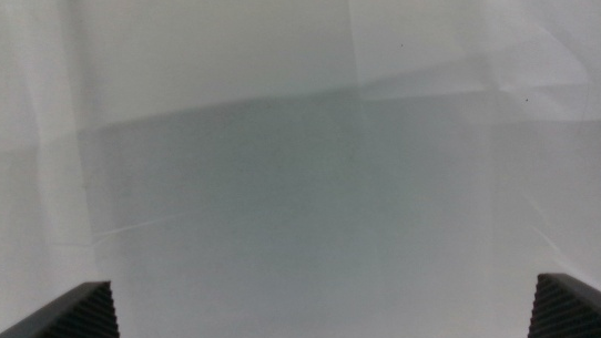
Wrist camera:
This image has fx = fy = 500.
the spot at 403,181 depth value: 54.9 cm
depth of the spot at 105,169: 53.2 cm
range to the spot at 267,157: 54.4 cm
